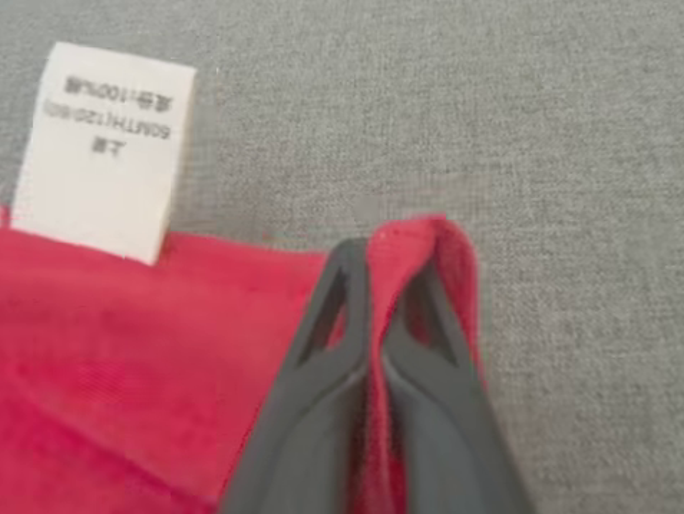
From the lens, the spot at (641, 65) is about 17 centimeters away.
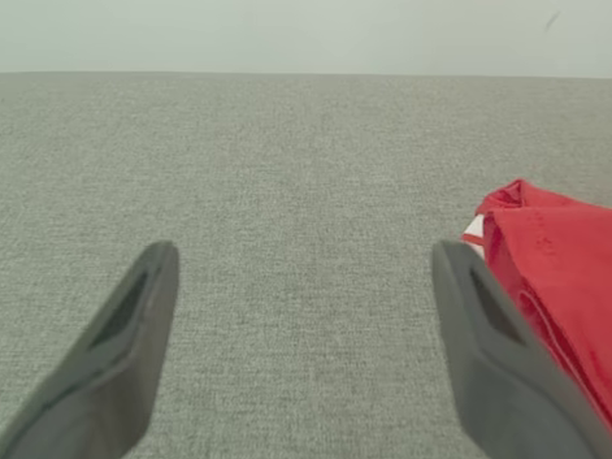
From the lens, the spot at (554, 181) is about 32 centimeters away.
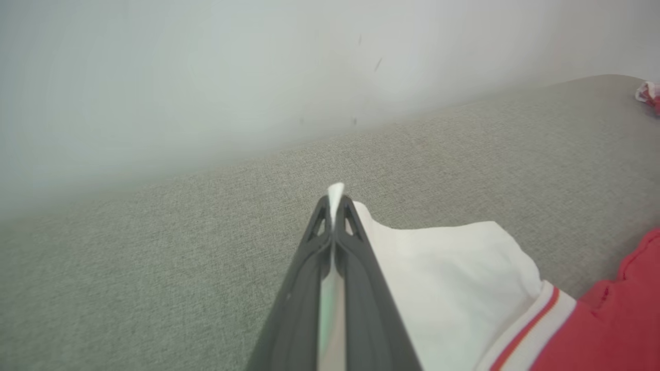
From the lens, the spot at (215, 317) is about 13 centimeters away.
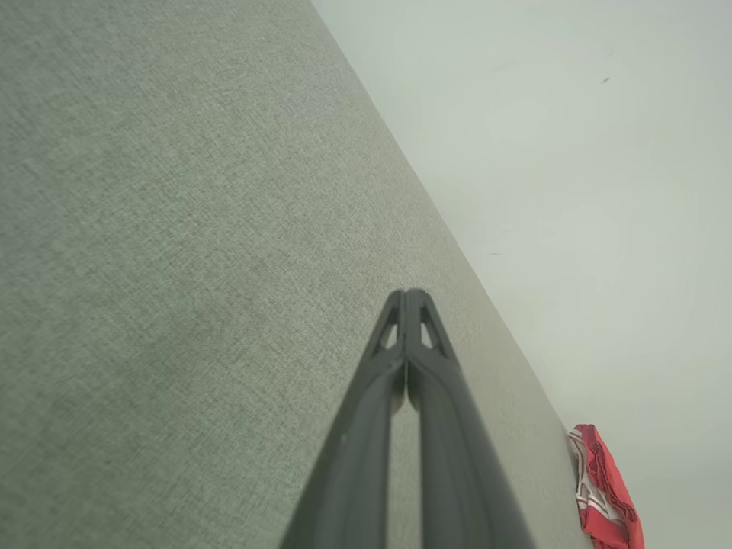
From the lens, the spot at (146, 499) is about 12 centimeters away.
